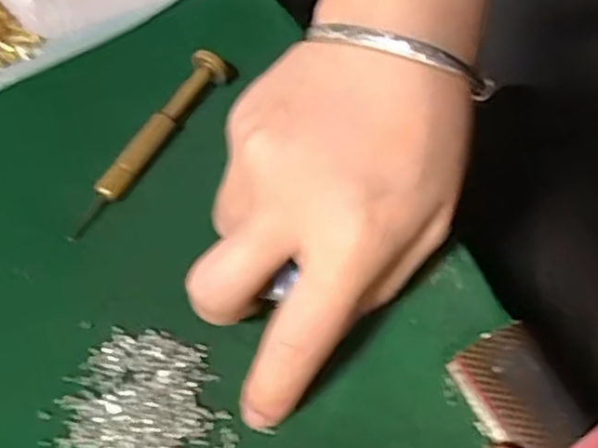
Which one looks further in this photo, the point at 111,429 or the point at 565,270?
the point at 565,270

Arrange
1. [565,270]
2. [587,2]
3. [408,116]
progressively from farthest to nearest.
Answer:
[587,2] → [565,270] → [408,116]

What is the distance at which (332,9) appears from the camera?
0.23m

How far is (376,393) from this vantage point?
0.24m

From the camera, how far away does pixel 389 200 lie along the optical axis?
8.19 inches

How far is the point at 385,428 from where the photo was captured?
239 millimetres

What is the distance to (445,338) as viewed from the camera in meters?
0.26

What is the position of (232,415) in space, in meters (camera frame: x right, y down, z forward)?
(-0.022, 0.064, 0.238)

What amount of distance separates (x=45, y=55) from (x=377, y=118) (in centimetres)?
16.6

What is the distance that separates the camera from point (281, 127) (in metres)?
0.21

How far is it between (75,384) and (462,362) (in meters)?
0.13

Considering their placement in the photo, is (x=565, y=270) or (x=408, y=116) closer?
(x=408, y=116)

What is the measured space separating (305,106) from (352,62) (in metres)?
0.02

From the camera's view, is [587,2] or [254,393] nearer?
[254,393]

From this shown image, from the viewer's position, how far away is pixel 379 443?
23.7cm

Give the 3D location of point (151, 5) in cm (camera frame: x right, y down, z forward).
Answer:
(-6.7, -9.9, 32.0)

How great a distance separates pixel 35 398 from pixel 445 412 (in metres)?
0.14

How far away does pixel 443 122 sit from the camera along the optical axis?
0.706ft

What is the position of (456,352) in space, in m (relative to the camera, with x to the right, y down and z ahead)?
(0.056, 0.046, 0.255)

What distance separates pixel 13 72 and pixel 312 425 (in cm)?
19.0

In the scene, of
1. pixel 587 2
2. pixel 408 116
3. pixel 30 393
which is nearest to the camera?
pixel 408 116

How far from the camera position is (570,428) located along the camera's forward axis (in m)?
0.24

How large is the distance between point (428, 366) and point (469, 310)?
0.03m
